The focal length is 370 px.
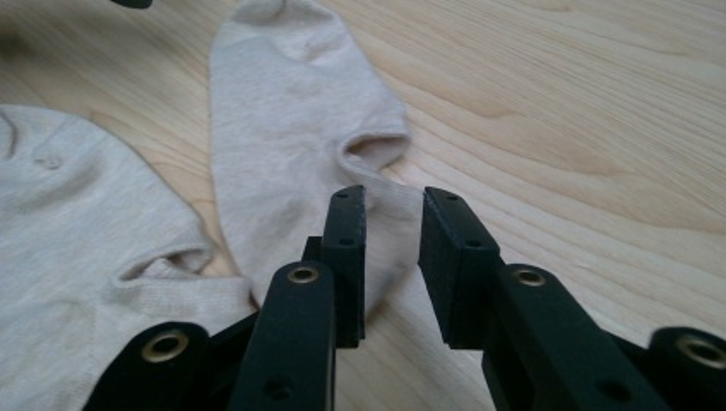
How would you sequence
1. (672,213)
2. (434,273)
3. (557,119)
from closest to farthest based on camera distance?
1. (434,273)
2. (672,213)
3. (557,119)

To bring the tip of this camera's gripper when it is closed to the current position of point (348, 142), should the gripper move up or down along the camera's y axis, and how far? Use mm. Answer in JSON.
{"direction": "up", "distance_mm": 33}

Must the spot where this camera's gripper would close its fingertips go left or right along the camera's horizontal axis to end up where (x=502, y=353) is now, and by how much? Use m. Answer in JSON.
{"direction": "right", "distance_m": 0.017}

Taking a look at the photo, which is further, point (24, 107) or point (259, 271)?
point (24, 107)

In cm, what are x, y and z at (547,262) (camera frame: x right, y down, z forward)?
(6.8, 2.0, 13.5)

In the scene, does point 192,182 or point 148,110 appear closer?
point 192,182

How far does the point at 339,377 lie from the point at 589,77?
18.3 centimetres

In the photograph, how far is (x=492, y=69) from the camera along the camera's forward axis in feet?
0.615

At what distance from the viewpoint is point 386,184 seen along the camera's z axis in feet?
0.440

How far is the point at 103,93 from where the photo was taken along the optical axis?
0.584 feet

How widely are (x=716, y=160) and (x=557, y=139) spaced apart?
67 millimetres

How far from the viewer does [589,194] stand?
0.491ft

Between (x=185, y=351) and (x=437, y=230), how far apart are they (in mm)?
56

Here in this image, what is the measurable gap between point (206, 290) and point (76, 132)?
0.376ft

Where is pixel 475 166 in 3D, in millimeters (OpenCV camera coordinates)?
(48, -17, 156)

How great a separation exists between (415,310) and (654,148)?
0.132 meters

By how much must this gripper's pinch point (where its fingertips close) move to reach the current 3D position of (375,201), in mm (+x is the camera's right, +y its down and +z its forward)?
(-4, -10, 22)

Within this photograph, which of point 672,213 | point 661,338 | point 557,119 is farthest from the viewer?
point 557,119

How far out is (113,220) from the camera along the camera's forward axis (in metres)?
0.141

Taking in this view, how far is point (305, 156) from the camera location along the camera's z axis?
14.8cm

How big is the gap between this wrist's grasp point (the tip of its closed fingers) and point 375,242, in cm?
1.7

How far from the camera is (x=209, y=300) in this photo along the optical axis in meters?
0.105

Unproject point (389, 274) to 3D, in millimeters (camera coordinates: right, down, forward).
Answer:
(9, 22, 122)

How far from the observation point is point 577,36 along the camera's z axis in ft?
0.661

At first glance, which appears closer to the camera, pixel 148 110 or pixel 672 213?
pixel 672 213

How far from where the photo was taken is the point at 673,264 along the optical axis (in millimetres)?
135

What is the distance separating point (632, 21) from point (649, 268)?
0.508 ft
